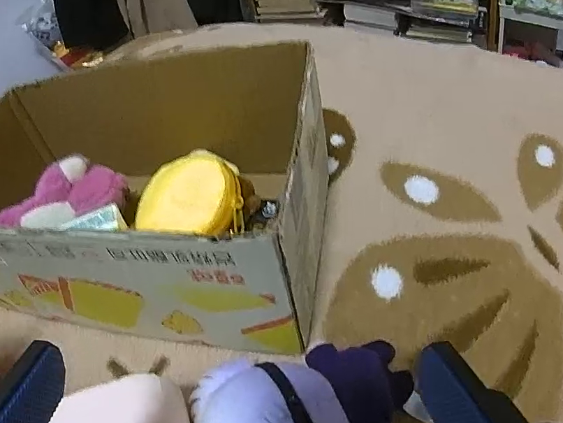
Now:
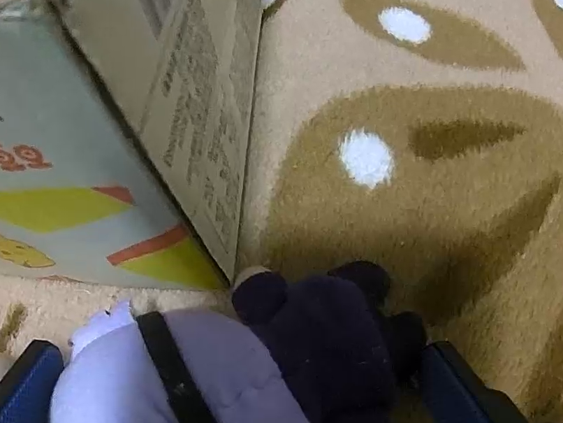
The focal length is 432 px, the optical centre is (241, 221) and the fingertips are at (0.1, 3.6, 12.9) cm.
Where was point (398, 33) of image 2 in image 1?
[416, 197]
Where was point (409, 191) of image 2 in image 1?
[410, 302]
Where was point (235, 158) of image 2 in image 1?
[312, 280]
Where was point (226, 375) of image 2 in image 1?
[313, 394]
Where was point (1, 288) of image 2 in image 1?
[147, 346]
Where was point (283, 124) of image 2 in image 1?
[339, 260]
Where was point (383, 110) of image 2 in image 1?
[400, 252]
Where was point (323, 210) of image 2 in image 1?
[359, 311]
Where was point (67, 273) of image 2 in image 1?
[205, 338]
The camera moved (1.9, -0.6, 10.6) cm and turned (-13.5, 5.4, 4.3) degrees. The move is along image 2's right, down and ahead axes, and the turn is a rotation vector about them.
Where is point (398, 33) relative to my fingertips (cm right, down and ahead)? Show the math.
Same point in image 1: (416, 197)
Lens distortion: too large to triangulate
Depth ≈ 17.6 cm
Right of the camera ≈ 7.2 cm
Down from the camera ≈ -8.6 cm
Offset = (right, down, depth) - fingertips = (7.2, -8.6, 17.6) - (0.1, 3.6, 12.9) = (7.1, -12.2, 4.7) cm
Between the fingers? no
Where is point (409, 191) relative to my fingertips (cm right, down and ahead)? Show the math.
Same point in image 1: (410, 302)
Lens distortion: too large to triangulate
Depth ≈ 13.9 cm
Right of the camera ≈ 5.7 cm
Down from the camera ≈ -1.0 cm
Offset = (right, down, depth) - fingertips = (5.7, -1.0, 13.9) - (0.1, 3.6, 12.9) = (5.6, -4.6, 1.0) cm
Between the fingers? no
